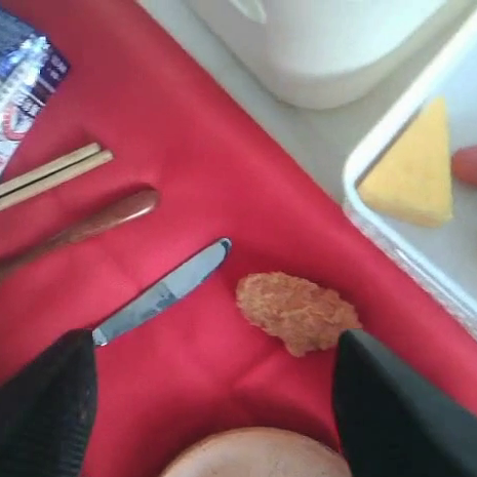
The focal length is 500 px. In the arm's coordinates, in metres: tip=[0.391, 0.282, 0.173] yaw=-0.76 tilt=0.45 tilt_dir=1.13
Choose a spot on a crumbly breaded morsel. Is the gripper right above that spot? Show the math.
Crumbly breaded morsel: pixel (299, 312)
Going straight down, the gripper lands at: (253, 306)
Offset right in the image ≈ 0.025 m
Offset up in the image ≈ -0.002 m
Image right, in the arm's axes = (cos(yaw), sin(yaw)) = (cos(-0.76), sin(-0.76)) = (0.725, -0.689)
Image up, in the arm's axes = (-sin(yaw), cos(yaw)) = (0.689, 0.725)
Move = offset right × image right + offset up × image up = 0.025 × (0.725, -0.689) + (-0.002) × (0.689, 0.725) = (0.017, -0.019) m
Target = tip + move = (0.391, 0.282) + (0.017, -0.019) = (0.408, 0.263) m
Length of the move = √(0.017² + (-0.019)²) = 0.025 m
Lined up (within 0.02 m)? 0.025 ≥ 0.02, so no
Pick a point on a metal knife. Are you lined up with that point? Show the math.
Metal knife: pixel (180, 282)
Going straight down, the gripper lands at: (253, 306)
Offset right in the image ≈ -0.046 m
Offset up in the image ≈ 0.010 m
Image right, in the arm's axes = (cos(yaw), sin(yaw)) = (cos(-0.76), sin(-0.76)) = (0.725, -0.689)
Image up, in the arm's axes = (-sin(yaw), cos(yaw)) = (0.689, 0.725)
Move = offset right × image right + offset up × image up = -0.046 × (0.725, -0.689) + 0.010 × (0.689, 0.725) = (-0.026, 0.039) m
Target = tip + move = (0.391, 0.282) + (-0.026, 0.039) = (0.365, 0.321) m
Length of the move = √((-0.026)² + 0.039²) = 0.047 m
Lined up (within 0.02 m)? 0.047 ≥ 0.02, so no
